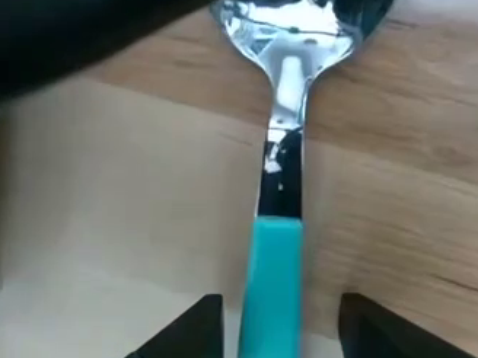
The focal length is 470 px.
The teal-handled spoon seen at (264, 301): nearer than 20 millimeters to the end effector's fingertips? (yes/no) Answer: Yes.
